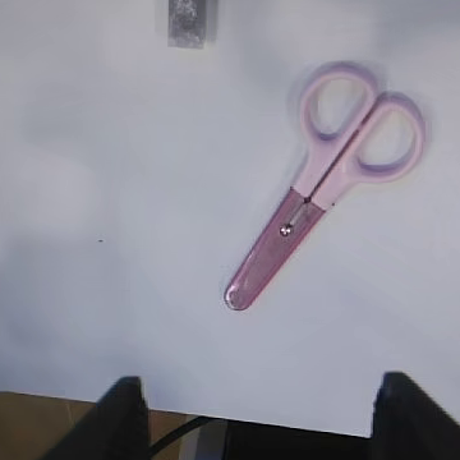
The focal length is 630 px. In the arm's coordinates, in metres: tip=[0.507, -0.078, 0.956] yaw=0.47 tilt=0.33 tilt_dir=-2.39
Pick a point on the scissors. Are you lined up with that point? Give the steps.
Scissors: pixel (326, 178)
Spot straight below the gripper: (369, 141)
Error right in the image ≈ -0.016 m
Error up in the image ≈ -0.016 m
Image right, in the arm's axes = (cos(yaw), sin(yaw)) = (cos(0.47), sin(0.47)) = (0.892, 0.453)
Image up, in the arm's axes = (-sin(yaw), cos(yaw)) = (-0.453, 0.892)
Move = error right * image right + error up * image up = -0.016 * (0.892, 0.453) + (-0.016) * (-0.453, 0.892) = (-0.007, -0.022) m
New position = tip + move = (0.507, -0.078) + (-0.007, -0.022) = (0.500, -0.100) m
Distance to move = sqrt((-0.007)^2 + (-0.022)^2) = 0.023 m
Lined up (within 0.02 m)? 0.023 >= 0.02, so no
